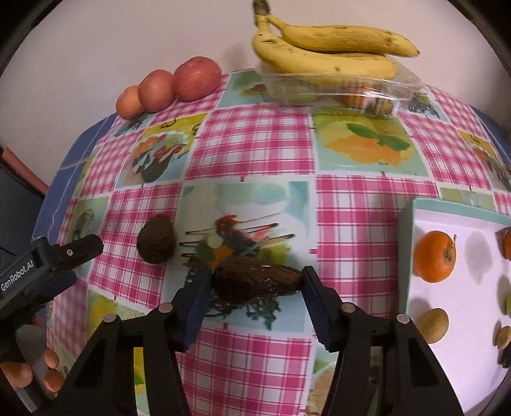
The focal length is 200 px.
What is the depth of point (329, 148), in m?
0.160
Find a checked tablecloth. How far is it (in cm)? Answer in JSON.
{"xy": [255, 154], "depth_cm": 17.4}
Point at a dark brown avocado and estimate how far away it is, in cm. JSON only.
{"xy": [255, 280], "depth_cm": 10.6}
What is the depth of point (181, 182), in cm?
18.2
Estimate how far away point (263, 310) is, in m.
0.125
